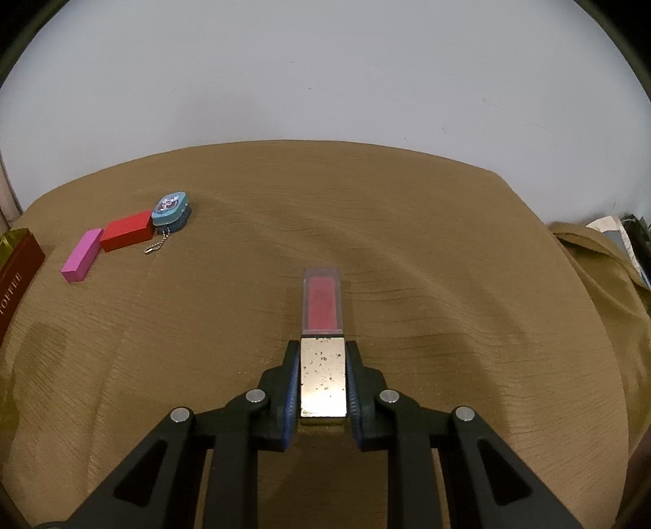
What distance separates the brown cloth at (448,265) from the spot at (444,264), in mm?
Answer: 3
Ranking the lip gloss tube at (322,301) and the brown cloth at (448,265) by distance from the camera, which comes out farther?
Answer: brown cloth
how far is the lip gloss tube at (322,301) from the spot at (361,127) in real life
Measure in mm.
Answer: 299
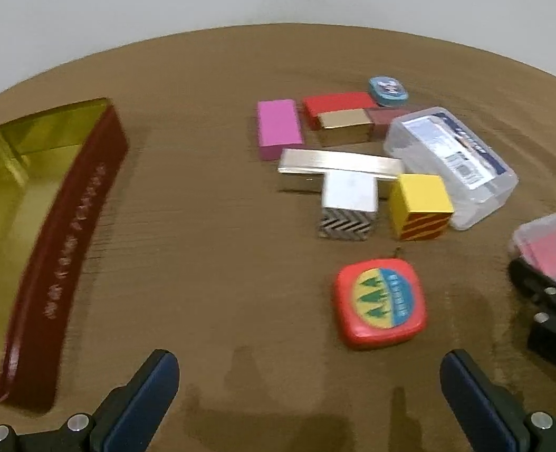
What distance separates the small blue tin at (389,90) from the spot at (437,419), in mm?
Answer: 237
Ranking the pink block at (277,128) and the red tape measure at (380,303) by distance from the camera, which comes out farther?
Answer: pink block
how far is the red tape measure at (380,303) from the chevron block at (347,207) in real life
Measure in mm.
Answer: 52
